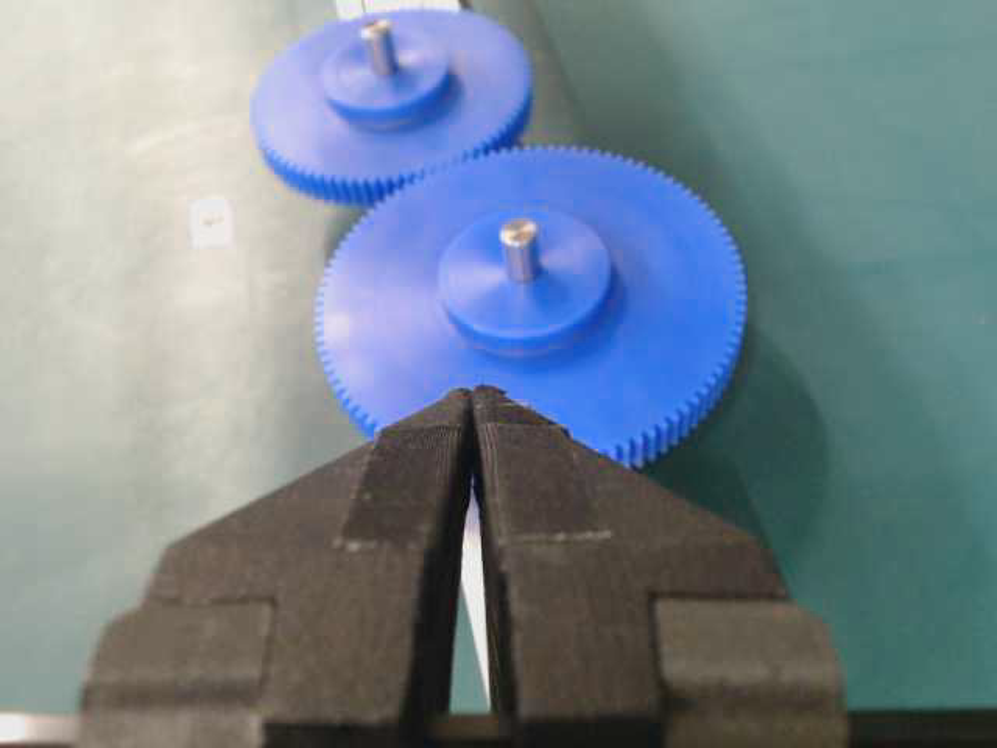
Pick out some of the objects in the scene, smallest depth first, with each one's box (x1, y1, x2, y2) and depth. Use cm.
- metal shaft: [500, 218, 539, 284], 32.5 cm
- blue plastic gear: [315, 148, 746, 466], 33.2 cm
- metal shaft: [360, 19, 397, 76], 39.5 cm
- blue plastic gear: [252, 11, 531, 204], 40.7 cm

